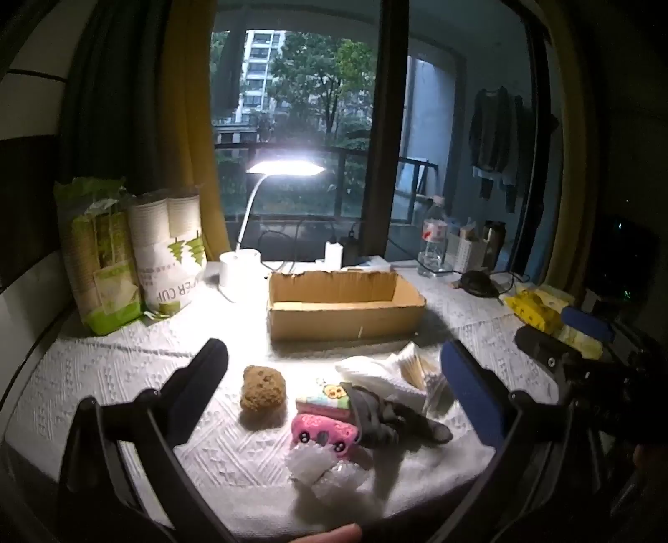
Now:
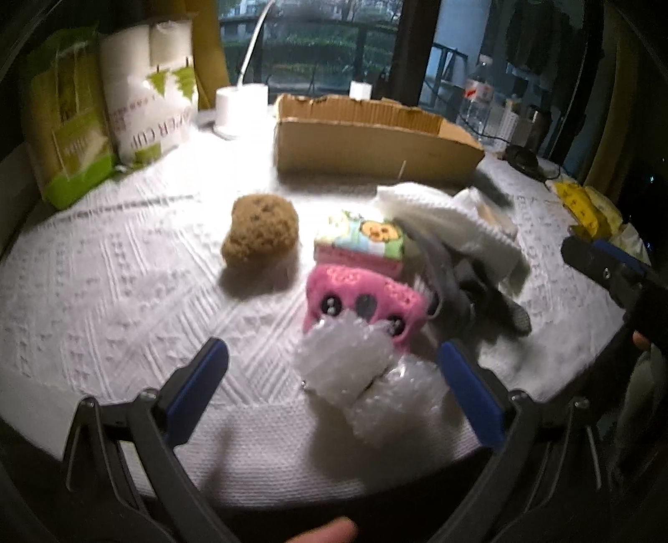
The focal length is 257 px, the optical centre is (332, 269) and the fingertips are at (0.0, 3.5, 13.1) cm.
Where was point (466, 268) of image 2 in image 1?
[389, 410]
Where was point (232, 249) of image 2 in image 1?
[247, 403]
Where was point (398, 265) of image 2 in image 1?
[347, 412]
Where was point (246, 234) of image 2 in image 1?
[255, 395]
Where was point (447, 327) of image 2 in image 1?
[370, 446]
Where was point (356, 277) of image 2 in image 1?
[318, 421]
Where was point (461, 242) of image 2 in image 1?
[386, 394]
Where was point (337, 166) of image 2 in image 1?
[313, 336]
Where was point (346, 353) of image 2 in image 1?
[309, 460]
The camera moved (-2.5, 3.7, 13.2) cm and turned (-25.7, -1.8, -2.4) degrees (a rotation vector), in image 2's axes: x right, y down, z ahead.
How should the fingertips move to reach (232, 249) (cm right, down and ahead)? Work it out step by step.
In image 1: (247, 403)
Lens distortion: too large to triangulate
Estimated depth ≈ 16.0 cm
Right of the camera ≈ -6.6 cm
Down from the camera ≈ -1.4 cm
Offset = (right, down, depth) - fingertips = (-6.6, -1.4, 16.0) - (0.0, 3.5, 13.1) = (-6.6, -4.9, 2.9) cm
Between the fingers? no
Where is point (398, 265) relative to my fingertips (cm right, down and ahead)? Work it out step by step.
In image 1: (347, 412)
Lens distortion: large, but it has little effect on this depth
With the camera's turn undone = (347, 412) rotated by (25.7, 1.8, 2.4) degrees = (350, 285)
Shift in x = 350 - 398 = -48 px
Pixels from centre = 350 - 332 = 18 px
Depth = (focal length · move right - pixels from centre · move ahead) / shift = (257 · (-2.5) - 18 · 13.2) / (-48) = (-642.5 - 237.6) / (-48) = -880.1 / (-48) = 18.3 cm
Right of the camera ≈ 4.9 cm
Down from the camera ≈ -0.3 cm
Offset = (right, down, depth) - fingertips = (4.9, -0.3, 18.3) - (0.0, 3.5, 13.1) = (4.9, -3.8, 5.2) cm
Between the fingers? no
